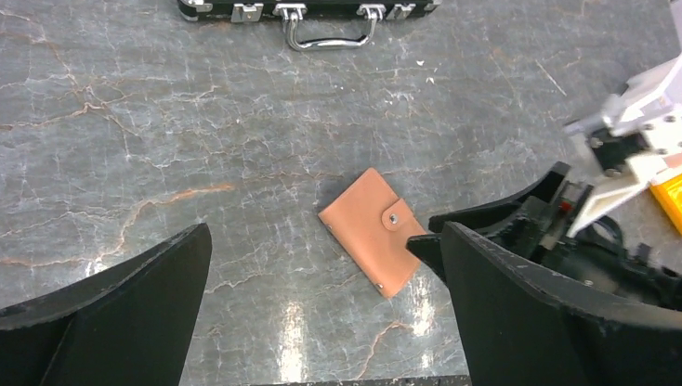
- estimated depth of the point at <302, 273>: 14 in
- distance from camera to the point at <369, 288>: 15 in
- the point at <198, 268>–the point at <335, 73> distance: 13 in
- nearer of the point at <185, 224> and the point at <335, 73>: The point at <185, 224>
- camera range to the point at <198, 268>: 5 in
